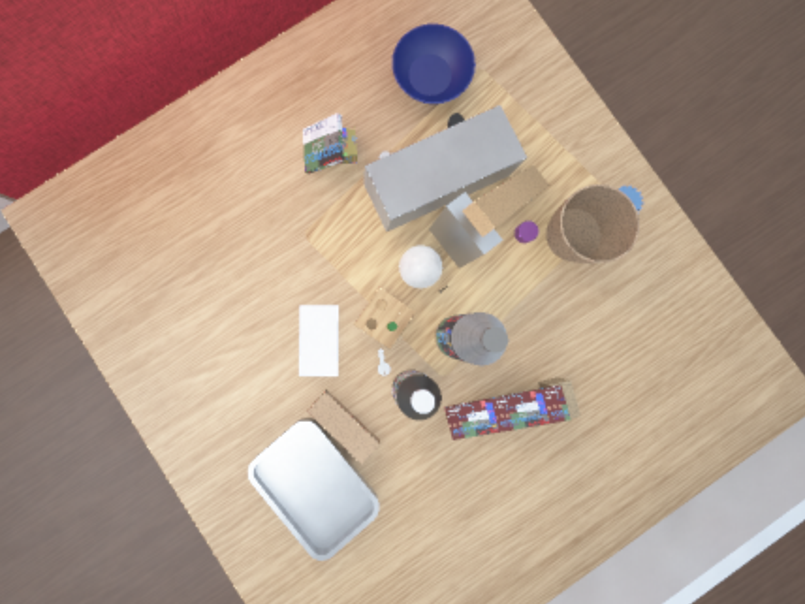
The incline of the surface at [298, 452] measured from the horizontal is 0°.
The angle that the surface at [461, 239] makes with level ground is 89°.
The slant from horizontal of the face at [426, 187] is 0°.
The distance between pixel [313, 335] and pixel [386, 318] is 12.1 cm.
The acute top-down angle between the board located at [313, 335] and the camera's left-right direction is 90°.
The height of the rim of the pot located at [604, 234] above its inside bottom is 8.2 cm.
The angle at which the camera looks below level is 83°.
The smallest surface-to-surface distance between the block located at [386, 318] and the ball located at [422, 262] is 2.9 cm.
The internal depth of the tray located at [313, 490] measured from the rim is 2.1 cm.
